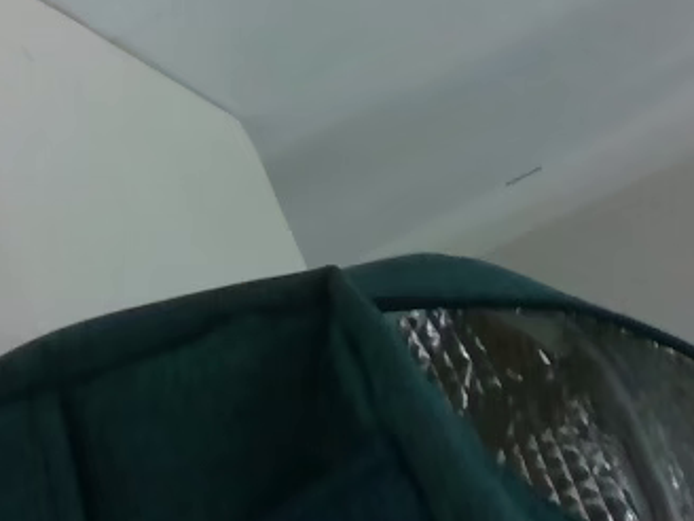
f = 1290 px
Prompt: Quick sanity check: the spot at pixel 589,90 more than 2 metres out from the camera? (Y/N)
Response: N

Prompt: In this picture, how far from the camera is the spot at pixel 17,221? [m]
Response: ~0.496 metres

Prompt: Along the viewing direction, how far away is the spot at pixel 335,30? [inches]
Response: ~31.6 inches

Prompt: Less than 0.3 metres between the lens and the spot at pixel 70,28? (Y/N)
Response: N

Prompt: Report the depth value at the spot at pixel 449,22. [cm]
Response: ~87.0 centimetres

